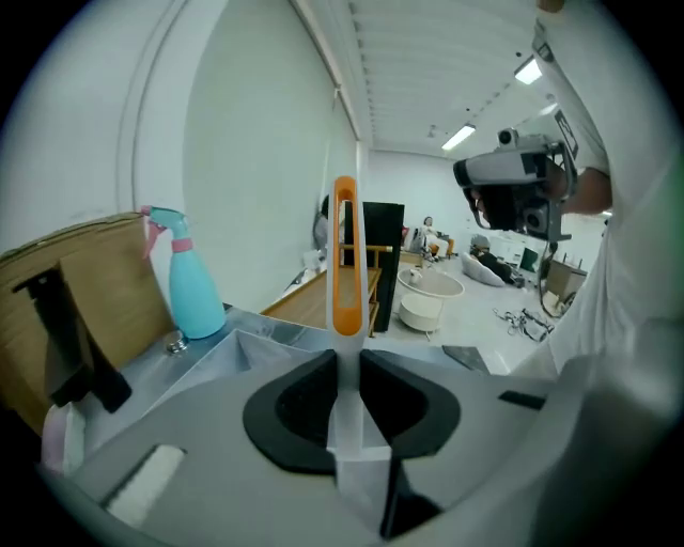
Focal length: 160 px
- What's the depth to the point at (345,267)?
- Around 0.96 m
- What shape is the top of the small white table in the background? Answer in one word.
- Round
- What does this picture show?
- A wide-angle view from a gripper holding a white and orange object, with a spray bottle and cardboard on the left, a person in white holding a grey device on the right, and a bright room with furniture behind.
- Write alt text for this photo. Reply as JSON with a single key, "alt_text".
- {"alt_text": "Fisheye view from a gripper holding an upright white and orange tool, with a blue spray bottle on the left and a white room behind."}
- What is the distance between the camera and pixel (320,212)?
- Around 1.70 m
